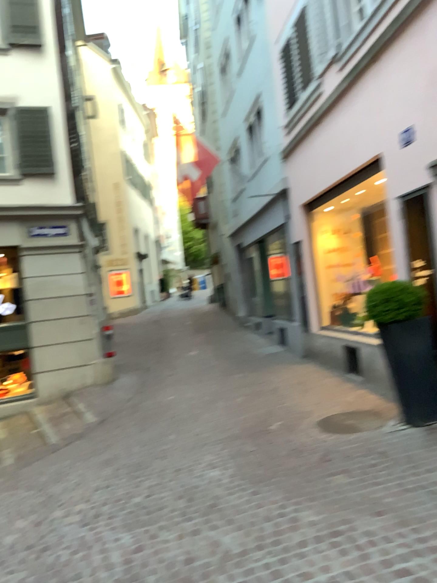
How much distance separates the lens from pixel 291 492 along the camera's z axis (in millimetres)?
3537

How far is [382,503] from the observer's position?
314 cm

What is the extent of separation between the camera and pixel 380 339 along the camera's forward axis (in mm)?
4660

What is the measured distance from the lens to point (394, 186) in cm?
453

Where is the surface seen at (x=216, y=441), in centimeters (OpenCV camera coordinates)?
(-1, 159, 495)

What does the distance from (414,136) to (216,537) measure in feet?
11.6

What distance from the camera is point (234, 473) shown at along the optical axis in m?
4.08

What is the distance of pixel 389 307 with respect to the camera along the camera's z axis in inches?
178

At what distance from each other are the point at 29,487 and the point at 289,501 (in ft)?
9.25

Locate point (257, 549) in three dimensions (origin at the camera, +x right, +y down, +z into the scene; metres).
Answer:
(0.23, 1.55, 2.88)

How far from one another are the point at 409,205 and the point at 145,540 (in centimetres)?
357

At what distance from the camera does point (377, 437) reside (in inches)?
173

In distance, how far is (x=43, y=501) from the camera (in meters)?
4.42

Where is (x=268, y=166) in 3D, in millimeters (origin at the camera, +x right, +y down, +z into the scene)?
(438, -1017, 4180)

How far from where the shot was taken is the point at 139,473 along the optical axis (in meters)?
4.55
